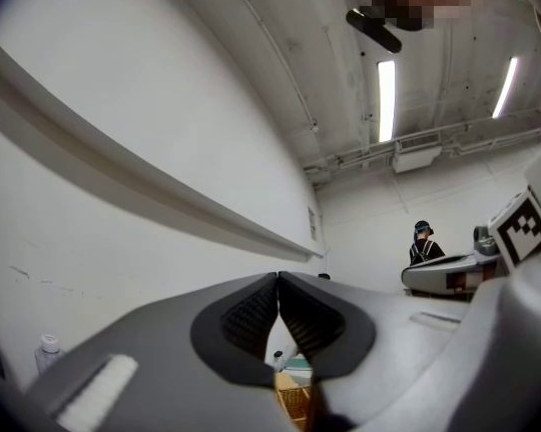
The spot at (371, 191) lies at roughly two hundred ninety-one centimetres from the camera.
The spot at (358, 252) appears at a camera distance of two hundred sixty-eight centimetres.
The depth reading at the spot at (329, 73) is one hundred forty centimetres.
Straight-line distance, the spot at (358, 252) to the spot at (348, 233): forty-three centimetres.
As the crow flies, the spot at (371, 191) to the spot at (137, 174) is three hundred sixty-eight centimetres.
